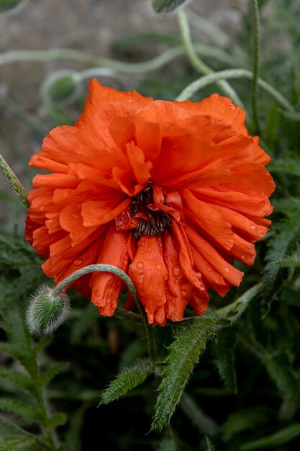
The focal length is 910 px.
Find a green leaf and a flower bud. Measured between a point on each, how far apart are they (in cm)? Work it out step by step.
Green leaf: pixel (180, 368), depth ~ 42.0 cm
Flower bud: pixel (47, 310), depth ~ 42.3 cm
Gap across the image ~ 6.7 cm
Depth gap = 42.3 - 42.0 = 0.3 cm
Straight-line distance = sqrt(gap across the image**2 + depth gap**2) = sqrt(6.7**2 + 0.3**2) = 6.7 cm
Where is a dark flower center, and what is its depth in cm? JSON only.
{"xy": [148, 214], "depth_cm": 43.2}
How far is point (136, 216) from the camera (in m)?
0.426
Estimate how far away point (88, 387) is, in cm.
60.9
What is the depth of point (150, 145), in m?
0.405
